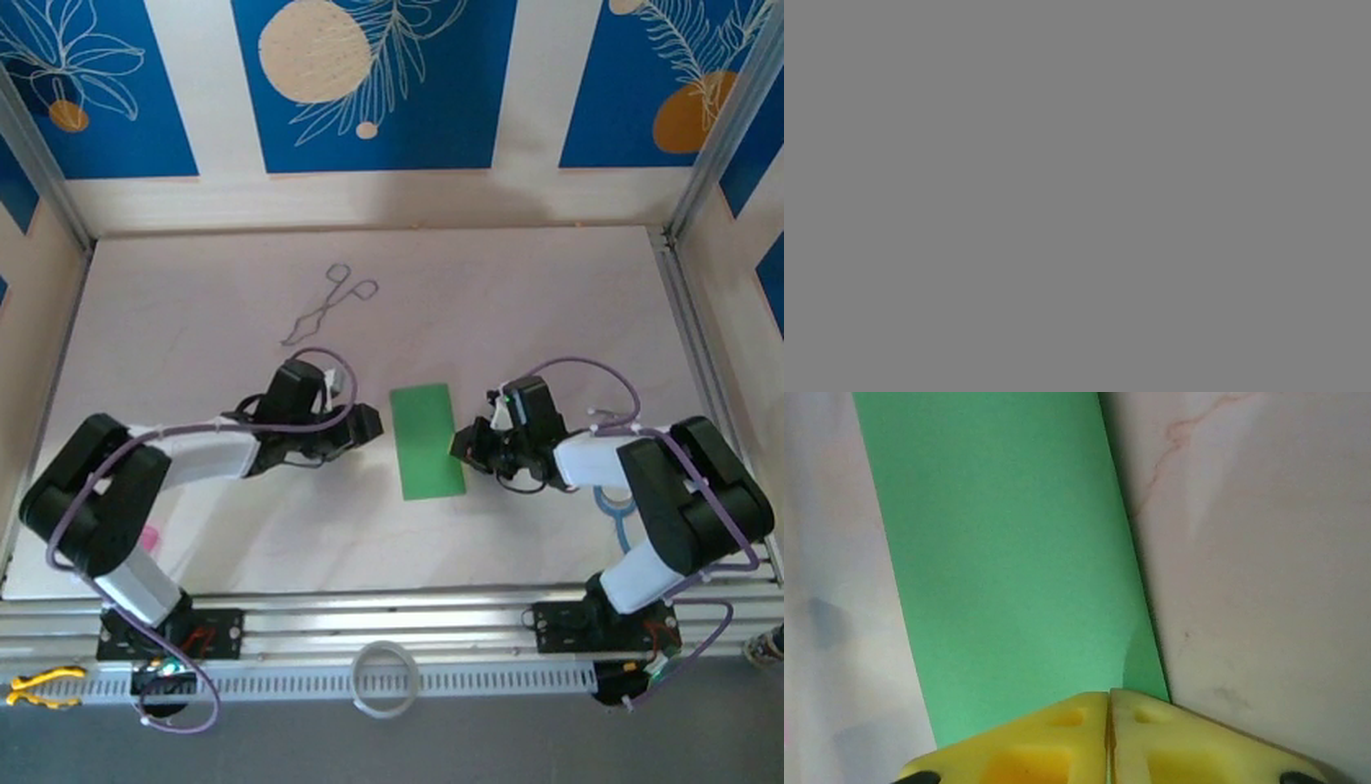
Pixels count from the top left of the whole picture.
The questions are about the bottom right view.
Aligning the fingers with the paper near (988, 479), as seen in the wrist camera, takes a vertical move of 32 mm up.
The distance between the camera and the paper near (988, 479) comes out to 111 mm.
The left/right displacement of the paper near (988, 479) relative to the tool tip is 26 mm to the left.
